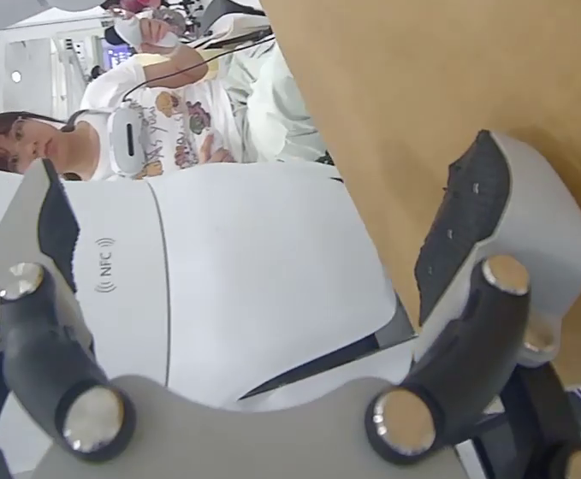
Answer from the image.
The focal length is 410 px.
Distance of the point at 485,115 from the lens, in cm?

Depth: 11.4 centimeters.

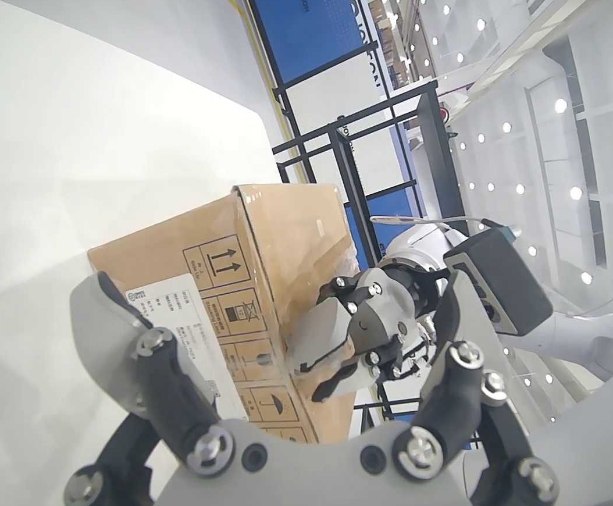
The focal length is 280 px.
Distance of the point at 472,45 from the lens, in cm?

Depth: 420.5 centimeters.

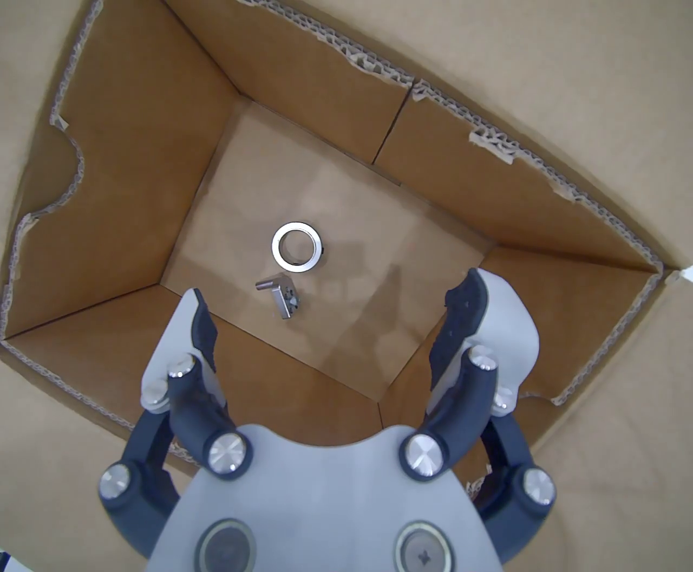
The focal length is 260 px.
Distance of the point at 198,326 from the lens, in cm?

Depth: 10.0 centimeters.

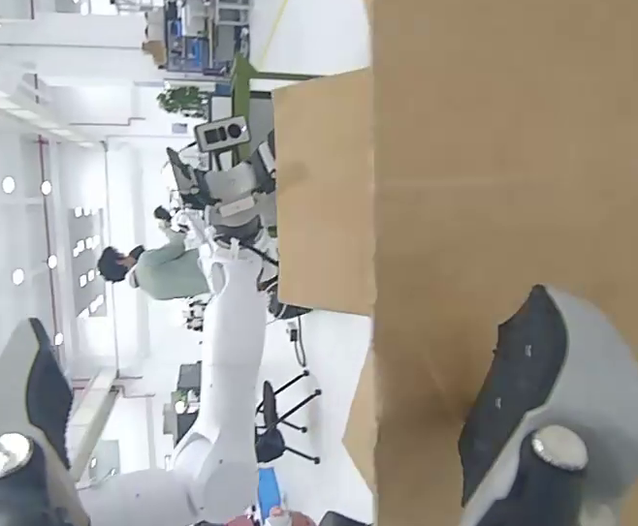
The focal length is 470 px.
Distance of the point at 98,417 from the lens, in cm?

Depth: 608.7 centimeters.

